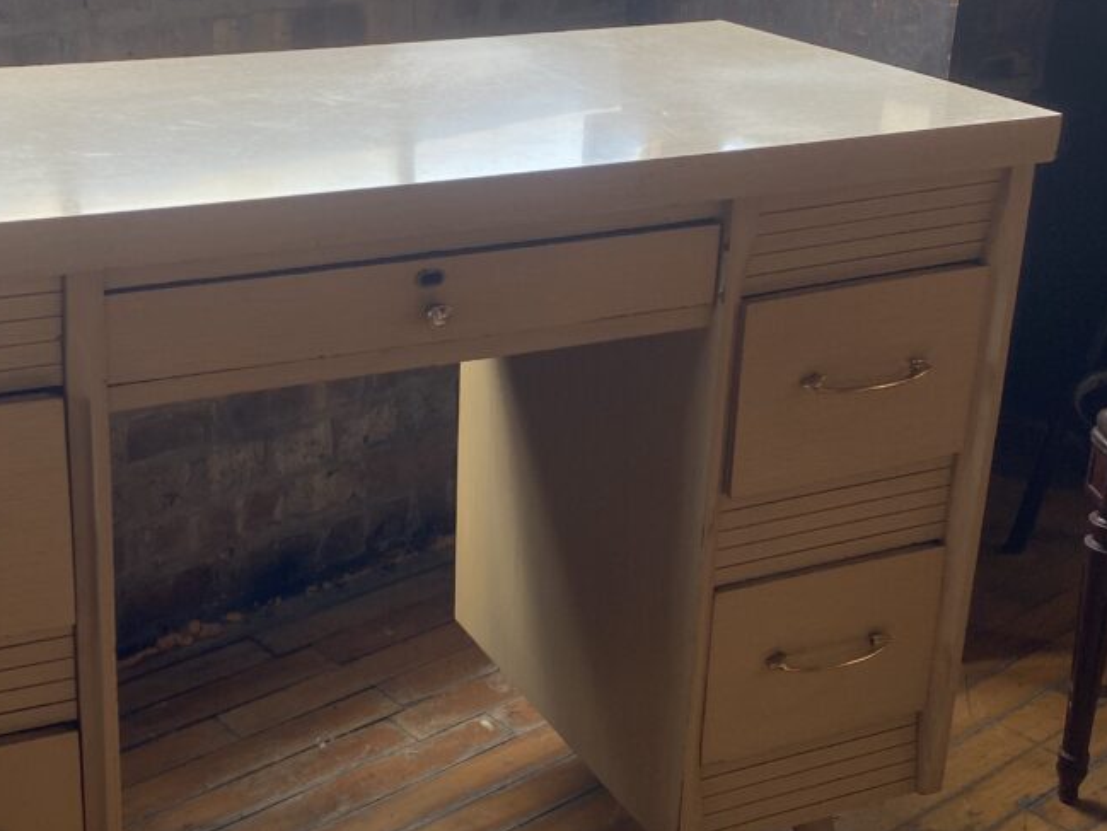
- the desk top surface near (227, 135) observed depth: 2.14 m
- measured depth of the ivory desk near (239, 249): 1.96 m
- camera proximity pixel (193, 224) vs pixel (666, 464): pixel (193, 224)
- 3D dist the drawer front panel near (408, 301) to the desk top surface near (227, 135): 0.22 m
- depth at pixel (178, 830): 2.71 m
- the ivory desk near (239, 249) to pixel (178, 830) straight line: 0.89 m
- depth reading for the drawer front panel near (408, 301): 2.05 m
